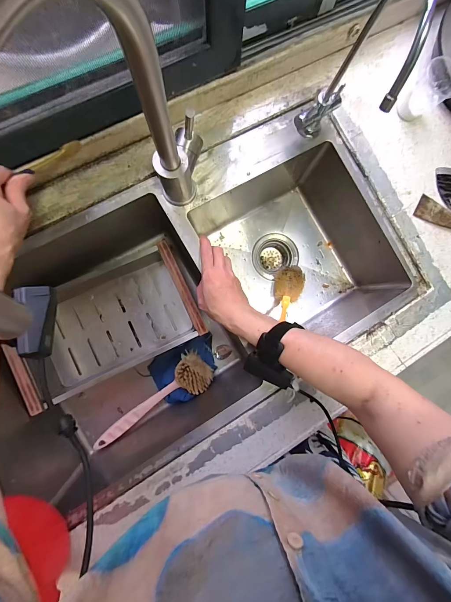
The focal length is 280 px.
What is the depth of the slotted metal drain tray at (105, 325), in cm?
56.0
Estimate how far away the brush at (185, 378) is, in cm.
57.0
